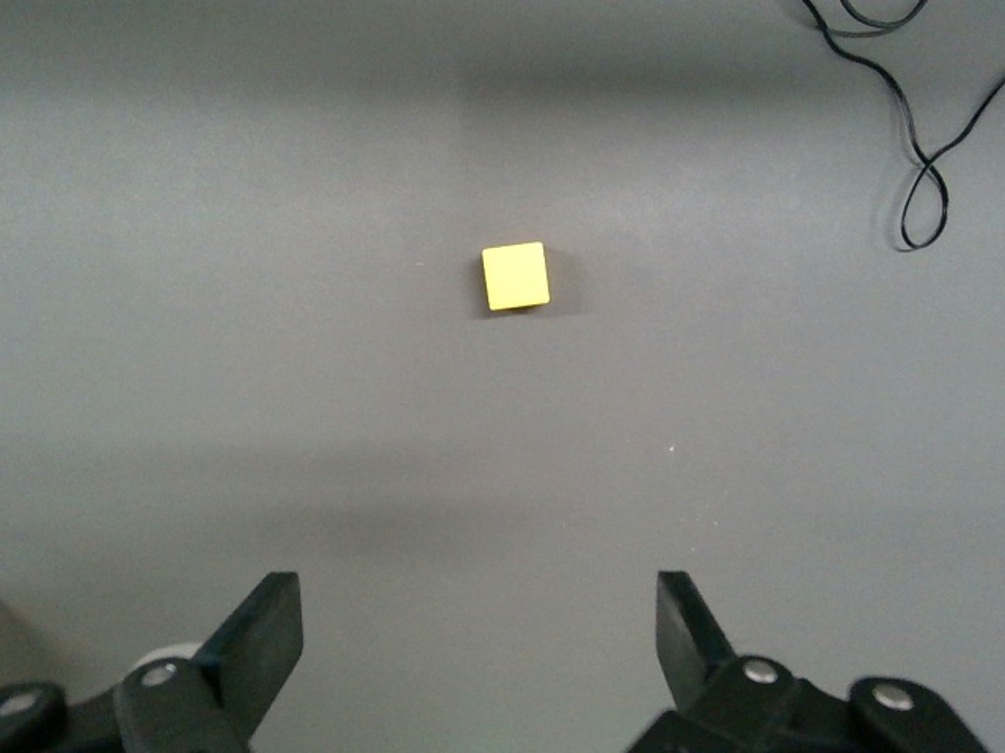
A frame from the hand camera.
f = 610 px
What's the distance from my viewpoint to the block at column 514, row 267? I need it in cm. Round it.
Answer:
Close to 50 centimetres.
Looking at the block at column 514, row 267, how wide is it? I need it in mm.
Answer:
50 millimetres, roughly.
